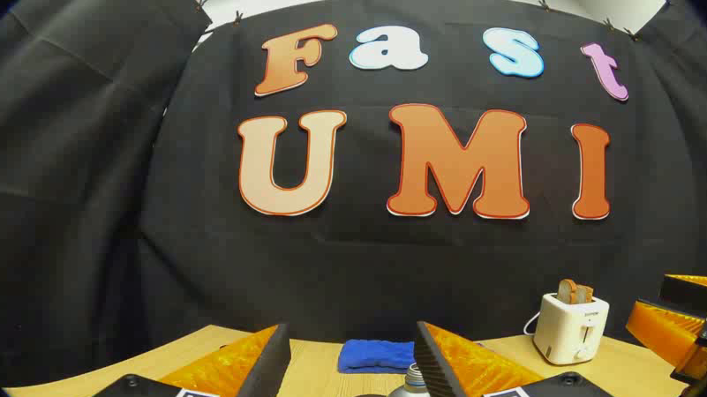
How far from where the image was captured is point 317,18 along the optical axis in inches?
30.40

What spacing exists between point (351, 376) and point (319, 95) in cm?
80.7

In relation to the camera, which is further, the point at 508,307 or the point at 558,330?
the point at 508,307

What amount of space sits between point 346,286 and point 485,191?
0.44 m

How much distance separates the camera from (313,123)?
28.07 inches

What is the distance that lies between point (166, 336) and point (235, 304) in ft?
1.21

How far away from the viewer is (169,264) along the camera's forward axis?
2.393 ft

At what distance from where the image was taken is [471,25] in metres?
0.69

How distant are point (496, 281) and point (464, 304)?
11.1cm

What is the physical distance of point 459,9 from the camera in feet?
2.30

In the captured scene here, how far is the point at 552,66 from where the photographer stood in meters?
0.68

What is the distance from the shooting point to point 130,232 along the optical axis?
70.1 centimetres

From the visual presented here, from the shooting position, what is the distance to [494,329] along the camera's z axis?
65.3 centimetres

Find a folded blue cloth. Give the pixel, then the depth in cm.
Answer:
(374, 355), 54.1 cm

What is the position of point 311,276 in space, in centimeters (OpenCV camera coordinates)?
(-10.7, 22.5, 68.4)

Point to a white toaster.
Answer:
(571, 327)

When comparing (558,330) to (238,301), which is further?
(238,301)

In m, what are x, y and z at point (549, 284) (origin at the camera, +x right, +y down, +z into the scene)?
(0.574, 0.275, 0.641)
